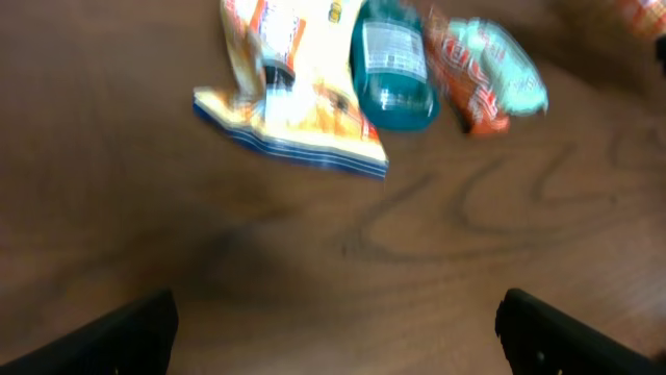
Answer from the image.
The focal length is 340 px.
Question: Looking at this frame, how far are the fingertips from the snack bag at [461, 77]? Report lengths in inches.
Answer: 12.2

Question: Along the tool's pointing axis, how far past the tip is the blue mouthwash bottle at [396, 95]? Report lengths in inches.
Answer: 8.5

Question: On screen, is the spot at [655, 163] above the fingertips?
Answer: yes

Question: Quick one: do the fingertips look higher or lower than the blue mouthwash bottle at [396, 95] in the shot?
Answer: lower

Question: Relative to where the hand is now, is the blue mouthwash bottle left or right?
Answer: right

